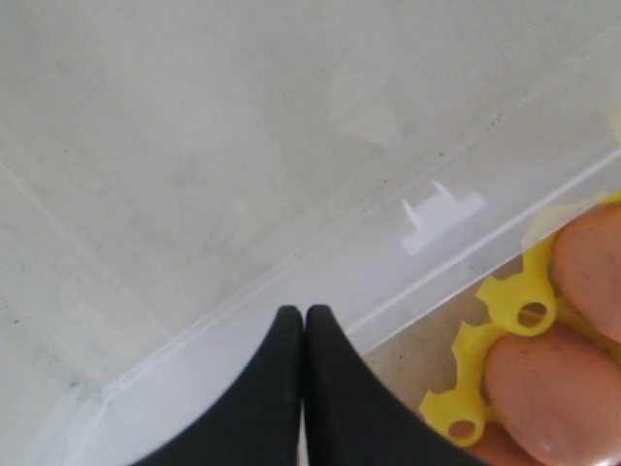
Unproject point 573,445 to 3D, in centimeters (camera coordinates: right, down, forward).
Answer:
(7.8, 6.8, 14.1)

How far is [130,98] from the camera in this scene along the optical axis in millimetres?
164

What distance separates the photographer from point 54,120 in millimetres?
166

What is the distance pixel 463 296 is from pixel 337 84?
3.66 inches

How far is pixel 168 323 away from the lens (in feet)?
0.638

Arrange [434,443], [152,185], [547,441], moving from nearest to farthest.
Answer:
1. [434,443]
2. [547,441]
3. [152,185]

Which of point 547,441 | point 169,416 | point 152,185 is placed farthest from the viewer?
point 169,416

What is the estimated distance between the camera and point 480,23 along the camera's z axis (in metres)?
0.159

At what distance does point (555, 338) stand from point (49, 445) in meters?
0.205

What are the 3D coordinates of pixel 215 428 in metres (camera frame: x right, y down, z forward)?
(-0.013, 0.031, 0.068)

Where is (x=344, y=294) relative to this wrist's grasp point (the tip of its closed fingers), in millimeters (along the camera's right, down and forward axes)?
(15, 1, 73)

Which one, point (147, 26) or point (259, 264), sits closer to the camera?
point (147, 26)

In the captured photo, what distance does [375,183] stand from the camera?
0.588ft

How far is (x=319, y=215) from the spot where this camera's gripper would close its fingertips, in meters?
0.070

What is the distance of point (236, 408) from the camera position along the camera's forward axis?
0.074 metres

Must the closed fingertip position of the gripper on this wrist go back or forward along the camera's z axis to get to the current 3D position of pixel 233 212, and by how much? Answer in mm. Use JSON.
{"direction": "forward", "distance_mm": 60}

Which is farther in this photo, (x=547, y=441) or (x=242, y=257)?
(x=242, y=257)

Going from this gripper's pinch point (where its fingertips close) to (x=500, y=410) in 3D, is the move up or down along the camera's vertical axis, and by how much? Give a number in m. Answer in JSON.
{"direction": "down", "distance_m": 0.033}

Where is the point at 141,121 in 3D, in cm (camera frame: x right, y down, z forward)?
(-5.8, -3.2, 16.7)

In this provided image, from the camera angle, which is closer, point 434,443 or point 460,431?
point 434,443

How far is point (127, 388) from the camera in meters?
0.203

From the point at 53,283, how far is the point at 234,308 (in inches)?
2.72

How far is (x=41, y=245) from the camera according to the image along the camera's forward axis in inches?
7.08

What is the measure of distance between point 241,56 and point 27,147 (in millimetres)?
81

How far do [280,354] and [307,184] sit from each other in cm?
9.4

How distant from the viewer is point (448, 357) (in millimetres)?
196

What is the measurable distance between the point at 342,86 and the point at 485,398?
119mm
